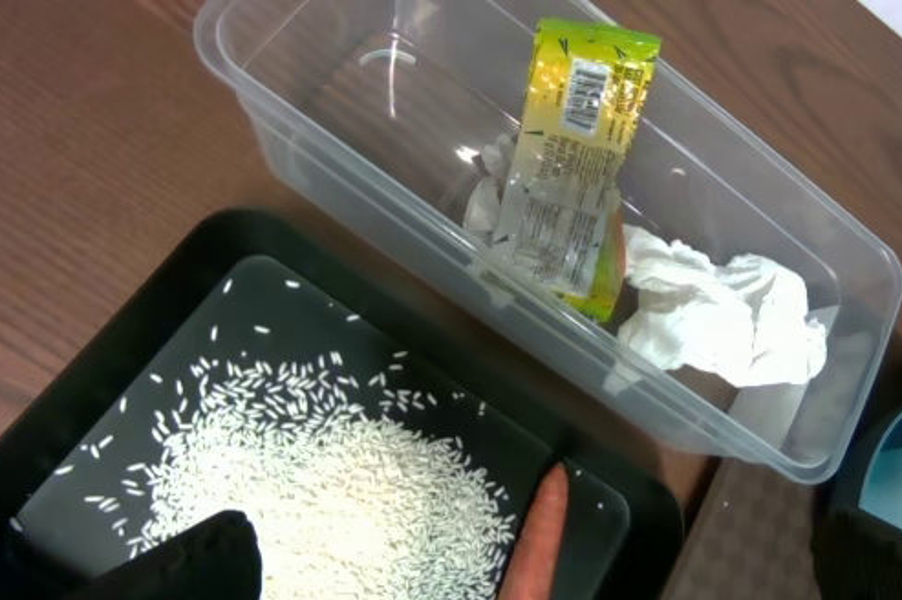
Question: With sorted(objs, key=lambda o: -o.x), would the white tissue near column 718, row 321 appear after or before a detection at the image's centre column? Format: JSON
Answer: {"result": "before"}

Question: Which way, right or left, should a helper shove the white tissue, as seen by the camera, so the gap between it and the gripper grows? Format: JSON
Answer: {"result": "right"}

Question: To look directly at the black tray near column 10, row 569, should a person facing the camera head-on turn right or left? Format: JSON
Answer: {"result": "right"}

